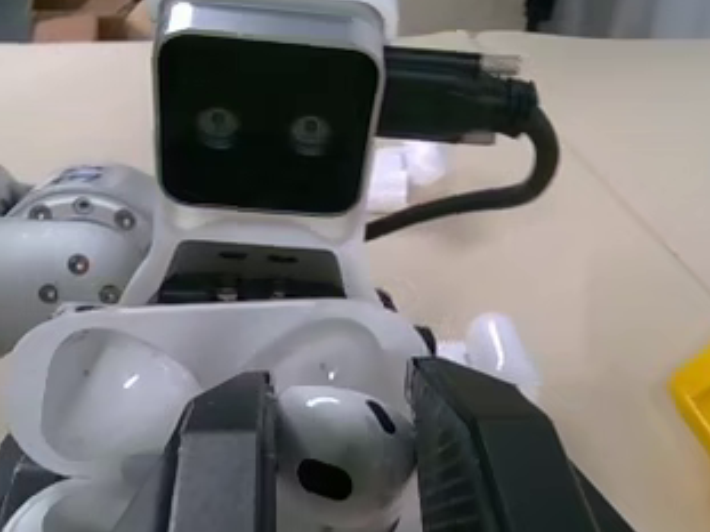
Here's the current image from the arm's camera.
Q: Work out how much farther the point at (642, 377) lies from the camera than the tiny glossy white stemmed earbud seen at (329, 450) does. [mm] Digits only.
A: 297
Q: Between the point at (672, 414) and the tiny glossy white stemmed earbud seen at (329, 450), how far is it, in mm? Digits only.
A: 308
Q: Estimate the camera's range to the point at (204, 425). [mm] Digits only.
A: 79
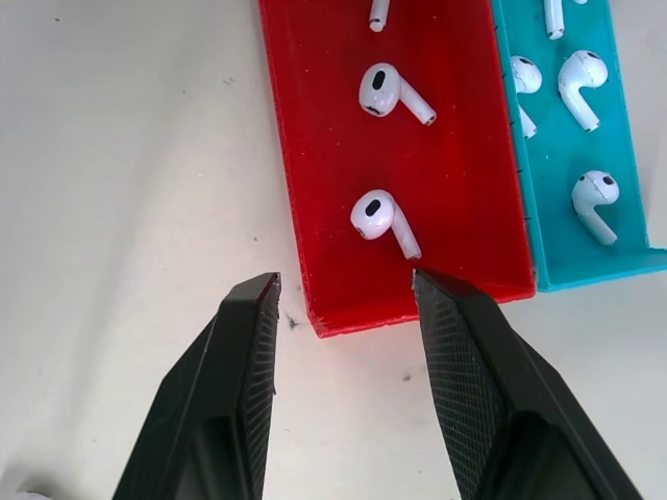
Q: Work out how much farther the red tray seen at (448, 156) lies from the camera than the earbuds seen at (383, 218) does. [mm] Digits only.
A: 26
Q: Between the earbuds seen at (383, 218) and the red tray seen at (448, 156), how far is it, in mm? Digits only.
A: 51
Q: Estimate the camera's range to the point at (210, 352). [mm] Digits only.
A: 67
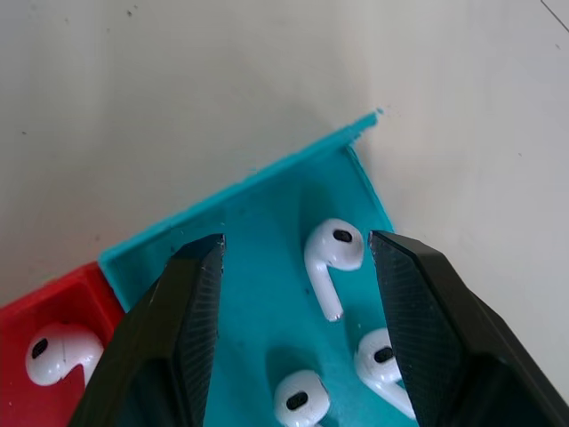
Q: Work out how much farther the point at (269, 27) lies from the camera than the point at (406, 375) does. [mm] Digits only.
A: 52
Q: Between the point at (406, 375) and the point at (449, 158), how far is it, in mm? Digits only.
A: 92
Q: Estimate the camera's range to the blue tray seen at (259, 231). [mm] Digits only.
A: 123
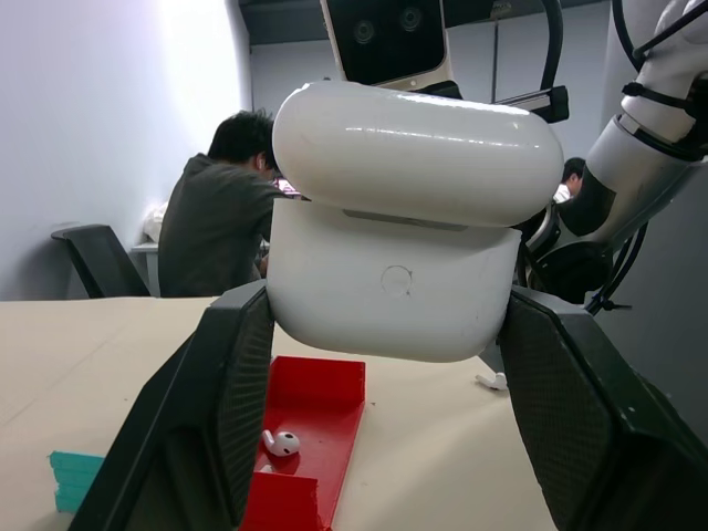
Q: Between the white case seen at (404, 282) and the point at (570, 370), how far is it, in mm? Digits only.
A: 34
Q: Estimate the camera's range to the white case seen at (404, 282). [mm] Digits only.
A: 88
